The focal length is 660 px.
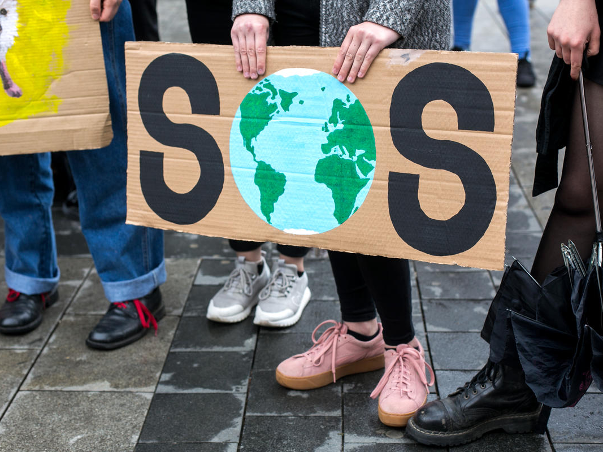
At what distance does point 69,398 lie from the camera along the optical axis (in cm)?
219

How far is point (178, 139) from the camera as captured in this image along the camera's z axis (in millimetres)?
1881

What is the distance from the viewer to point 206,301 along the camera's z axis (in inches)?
109

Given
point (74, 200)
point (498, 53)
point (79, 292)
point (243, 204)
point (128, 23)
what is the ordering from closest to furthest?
point (498, 53) → point (243, 204) → point (128, 23) → point (79, 292) → point (74, 200)

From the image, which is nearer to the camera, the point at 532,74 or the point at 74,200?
the point at 74,200

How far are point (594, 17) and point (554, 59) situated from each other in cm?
16

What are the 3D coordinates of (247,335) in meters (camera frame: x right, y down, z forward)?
(-0.21, 0.42, 2.53)

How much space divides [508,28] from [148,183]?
3.77 metres

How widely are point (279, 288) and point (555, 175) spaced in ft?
3.74

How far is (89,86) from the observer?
83.5 inches

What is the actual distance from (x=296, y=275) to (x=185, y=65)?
1.12 m

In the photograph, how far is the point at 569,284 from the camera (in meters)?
1.66

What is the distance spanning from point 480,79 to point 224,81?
0.67 meters

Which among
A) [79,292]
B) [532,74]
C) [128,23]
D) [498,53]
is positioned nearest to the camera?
[498,53]

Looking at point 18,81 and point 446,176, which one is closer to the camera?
point 446,176

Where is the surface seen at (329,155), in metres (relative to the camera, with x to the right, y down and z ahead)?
(0.07, -0.19, 1.75)

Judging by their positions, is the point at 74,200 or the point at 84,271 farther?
the point at 74,200

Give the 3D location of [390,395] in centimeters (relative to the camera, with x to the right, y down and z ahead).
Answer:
(27, 52, 204)

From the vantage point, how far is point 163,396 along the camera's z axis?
2.20 metres

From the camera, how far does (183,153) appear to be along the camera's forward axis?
189cm

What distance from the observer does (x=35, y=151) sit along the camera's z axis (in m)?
2.16

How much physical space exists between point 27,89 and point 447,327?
67.0 inches

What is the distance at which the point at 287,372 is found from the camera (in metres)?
2.20
